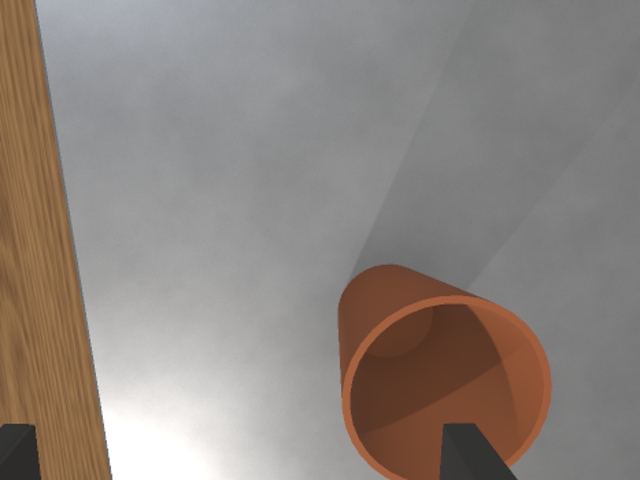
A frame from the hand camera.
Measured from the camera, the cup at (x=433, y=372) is 303 mm away.
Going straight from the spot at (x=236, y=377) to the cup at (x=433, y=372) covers 109 mm.
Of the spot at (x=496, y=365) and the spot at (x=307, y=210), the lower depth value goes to the spot at (x=496, y=365).
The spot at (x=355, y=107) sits 311 mm from the camera.
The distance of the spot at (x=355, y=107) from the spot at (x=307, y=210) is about 58 mm.
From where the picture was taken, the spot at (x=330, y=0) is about 302 mm away.
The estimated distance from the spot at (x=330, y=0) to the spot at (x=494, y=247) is 154 mm.
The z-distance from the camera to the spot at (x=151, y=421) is 329 mm.
